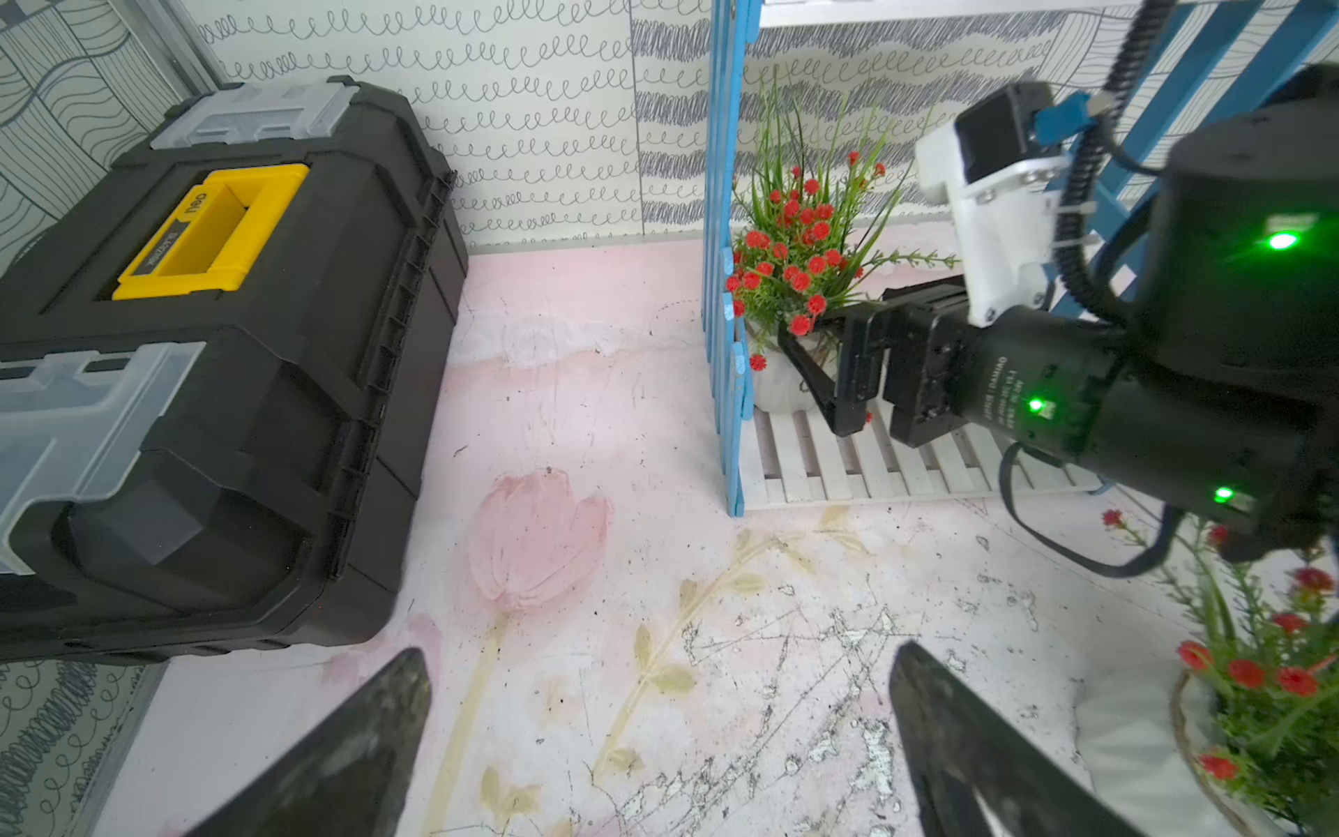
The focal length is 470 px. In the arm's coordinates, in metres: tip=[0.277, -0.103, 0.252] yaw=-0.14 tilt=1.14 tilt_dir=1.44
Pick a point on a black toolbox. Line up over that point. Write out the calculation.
Black toolbox: pixel (217, 349)
Spot straight below the gripper: (670, 763)
Error right in the image ≈ -0.217 m
Error up in the image ≈ 0.144 m
Image right, in the arm's axes = (cos(yaw), sin(yaw)) = (cos(-0.14), sin(-0.14)) = (0.990, -0.140)
Image up, in the arm's axes = (-sin(yaw), cos(yaw)) = (0.140, 0.990)
Move = error right × image right + error up × image up = -0.217 × (0.990, -0.140) + 0.144 × (0.140, 0.990) = (-0.195, 0.173) m
New position = tip + move = (0.277, -0.103) + (-0.195, 0.173) = (0.082, 0.070) m
Distance to move = √((-0.195)² + 0.173²) = 0.261 m
Lined up before the move (within 0.02 m)? 0.261 ≥ 0.02, so no
